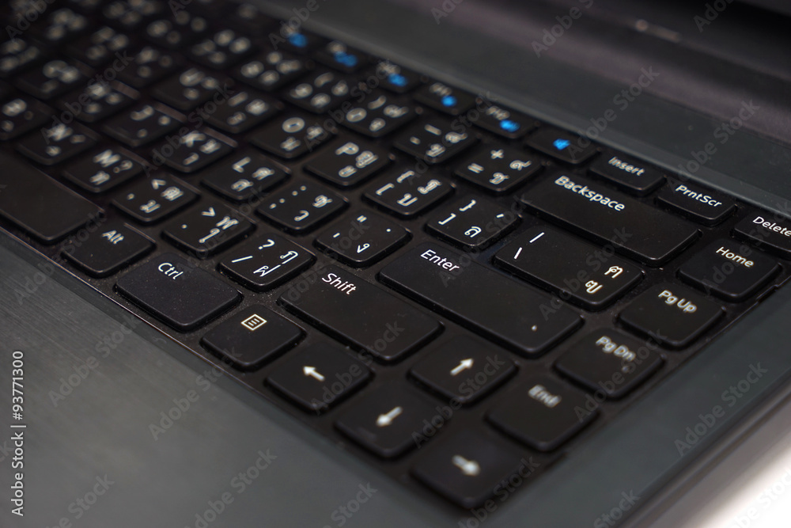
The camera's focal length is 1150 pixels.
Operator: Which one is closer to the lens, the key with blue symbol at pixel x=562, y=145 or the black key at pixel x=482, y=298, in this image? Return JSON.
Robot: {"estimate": "black key"}
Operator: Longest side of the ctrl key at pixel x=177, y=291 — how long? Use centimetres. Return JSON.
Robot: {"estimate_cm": 2.1}
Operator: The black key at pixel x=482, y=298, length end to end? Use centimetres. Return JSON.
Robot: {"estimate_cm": 3.3}
